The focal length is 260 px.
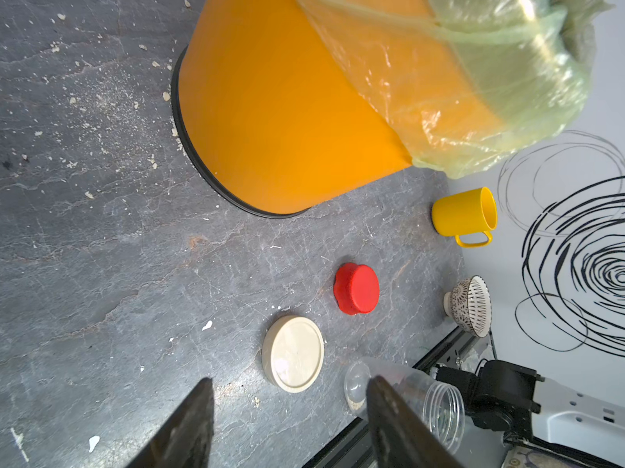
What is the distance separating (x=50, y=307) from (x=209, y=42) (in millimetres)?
229

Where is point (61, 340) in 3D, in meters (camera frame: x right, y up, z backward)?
(-0.197, -0.078, -0.188)

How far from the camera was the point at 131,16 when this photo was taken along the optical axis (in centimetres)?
25.4

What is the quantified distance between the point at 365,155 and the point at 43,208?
254mm

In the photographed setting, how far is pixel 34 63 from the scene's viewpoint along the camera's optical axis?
0.200 m

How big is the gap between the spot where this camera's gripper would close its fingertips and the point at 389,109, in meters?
0.137

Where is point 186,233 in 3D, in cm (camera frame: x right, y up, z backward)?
(-13.1, 0.1, -26.1)

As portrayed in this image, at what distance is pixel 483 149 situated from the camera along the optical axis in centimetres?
15.9

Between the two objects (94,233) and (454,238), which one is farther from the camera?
(454,238)

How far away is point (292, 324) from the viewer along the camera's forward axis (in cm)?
30.8

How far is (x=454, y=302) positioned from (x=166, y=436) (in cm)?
58.5

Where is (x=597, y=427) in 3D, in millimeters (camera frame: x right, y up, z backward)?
(344, -220, -346)

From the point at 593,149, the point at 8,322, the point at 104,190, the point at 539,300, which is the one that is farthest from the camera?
the point at 539,300

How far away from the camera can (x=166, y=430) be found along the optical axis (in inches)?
2.54

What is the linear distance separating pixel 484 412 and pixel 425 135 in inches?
17.43

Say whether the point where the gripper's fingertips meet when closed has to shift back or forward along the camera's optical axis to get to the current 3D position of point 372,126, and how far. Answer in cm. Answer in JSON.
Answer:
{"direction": "forward", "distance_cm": 7.0}

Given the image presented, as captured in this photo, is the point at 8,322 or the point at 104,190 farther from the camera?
the point at 104,190

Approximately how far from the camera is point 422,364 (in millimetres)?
499

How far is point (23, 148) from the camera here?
18.8cm

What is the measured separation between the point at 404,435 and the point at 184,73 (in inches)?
11.95

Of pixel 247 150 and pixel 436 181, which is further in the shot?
pixel 436 181

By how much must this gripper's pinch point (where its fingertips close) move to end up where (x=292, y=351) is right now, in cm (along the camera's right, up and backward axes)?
(-1.7, -7.7, -20.9)

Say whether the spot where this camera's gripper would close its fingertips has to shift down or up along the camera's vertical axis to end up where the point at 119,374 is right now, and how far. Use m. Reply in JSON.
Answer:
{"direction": "down", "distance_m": 0.060}

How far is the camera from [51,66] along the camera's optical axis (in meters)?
0.207

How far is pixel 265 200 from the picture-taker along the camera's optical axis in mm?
283

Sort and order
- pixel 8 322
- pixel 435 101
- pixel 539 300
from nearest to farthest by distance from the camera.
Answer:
pixel 435 101 < pixel 8 322 < pixel 539 300

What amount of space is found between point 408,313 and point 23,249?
1.698 ft
